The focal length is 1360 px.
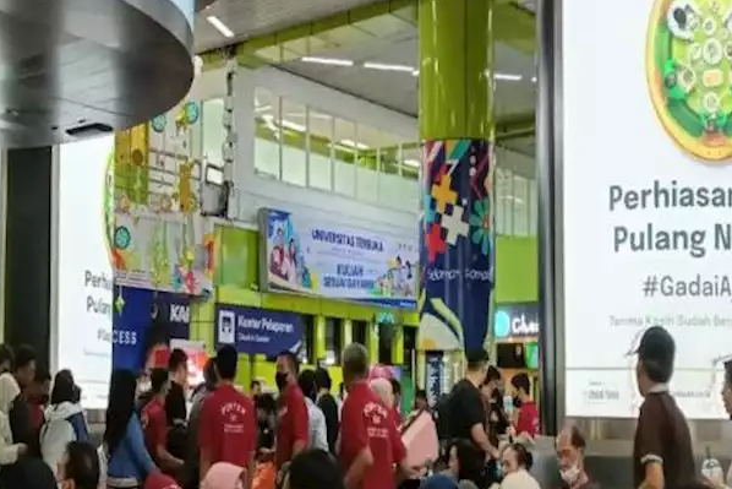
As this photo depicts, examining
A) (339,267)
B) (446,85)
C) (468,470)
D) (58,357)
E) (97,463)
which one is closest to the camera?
(97,463)

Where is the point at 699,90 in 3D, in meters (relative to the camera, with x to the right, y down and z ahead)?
(1.57, -0.73, 6.67)

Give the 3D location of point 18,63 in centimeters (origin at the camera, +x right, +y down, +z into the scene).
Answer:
(-168, -88, 649)

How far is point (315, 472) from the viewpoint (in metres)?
3.47

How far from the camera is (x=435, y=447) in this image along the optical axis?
9.15 m

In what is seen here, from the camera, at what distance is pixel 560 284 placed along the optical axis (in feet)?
22.1

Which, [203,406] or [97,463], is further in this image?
[203,406]

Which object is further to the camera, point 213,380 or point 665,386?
point 213,380

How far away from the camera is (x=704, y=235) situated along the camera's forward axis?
21.6 feet

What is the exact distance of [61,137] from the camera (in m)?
8.09

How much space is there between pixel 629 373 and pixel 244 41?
13.1 m

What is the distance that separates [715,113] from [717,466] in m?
1.66

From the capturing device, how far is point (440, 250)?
50.0 ft

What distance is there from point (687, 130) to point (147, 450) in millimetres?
4423

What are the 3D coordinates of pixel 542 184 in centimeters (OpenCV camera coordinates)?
(88, -30, 700)

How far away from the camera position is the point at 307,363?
81.2 ft

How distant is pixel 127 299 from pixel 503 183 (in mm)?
12762

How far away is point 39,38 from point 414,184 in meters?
23.4

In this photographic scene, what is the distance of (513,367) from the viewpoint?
22.5 m

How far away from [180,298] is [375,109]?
7115mm

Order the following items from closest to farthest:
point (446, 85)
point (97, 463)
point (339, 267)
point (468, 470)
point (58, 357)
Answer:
point (97, 463)
point (468, 470)
point (58, 357)
point (446, 85)
point (339, 267)

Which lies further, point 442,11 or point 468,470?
point 442,11

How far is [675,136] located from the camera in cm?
667
